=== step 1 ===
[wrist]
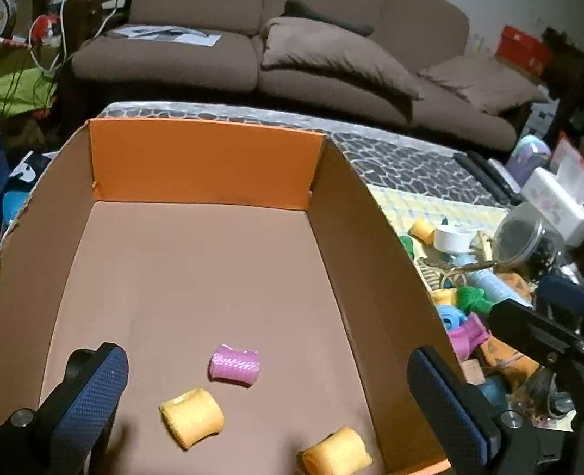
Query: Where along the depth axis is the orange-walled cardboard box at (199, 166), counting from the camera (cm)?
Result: 31.0 cm
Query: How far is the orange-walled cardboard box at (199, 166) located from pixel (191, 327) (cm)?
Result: 15.6 cm
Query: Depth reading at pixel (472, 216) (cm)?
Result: 48.8 cm
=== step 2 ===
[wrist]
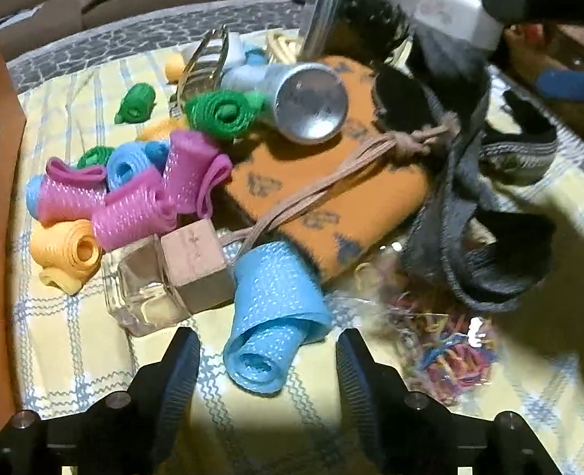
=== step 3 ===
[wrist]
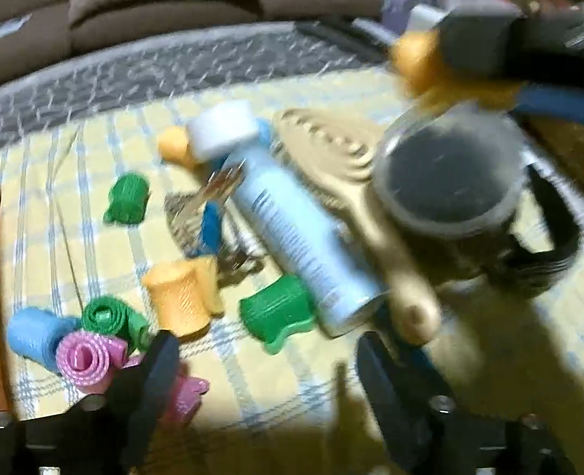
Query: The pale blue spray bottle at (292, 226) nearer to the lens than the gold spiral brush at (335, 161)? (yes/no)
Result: yes
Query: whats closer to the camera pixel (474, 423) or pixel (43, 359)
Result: pixel (474, 423)
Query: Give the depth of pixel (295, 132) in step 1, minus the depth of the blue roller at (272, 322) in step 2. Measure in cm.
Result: 20.8 cm
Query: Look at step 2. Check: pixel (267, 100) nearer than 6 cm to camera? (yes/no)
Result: no
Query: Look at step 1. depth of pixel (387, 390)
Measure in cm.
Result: 20.5 cm
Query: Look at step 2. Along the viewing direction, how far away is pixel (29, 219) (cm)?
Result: 14.6 cm
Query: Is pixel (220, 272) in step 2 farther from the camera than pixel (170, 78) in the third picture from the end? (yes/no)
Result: no
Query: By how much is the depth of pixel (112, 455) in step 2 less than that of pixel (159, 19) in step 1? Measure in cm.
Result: 111.0 cm
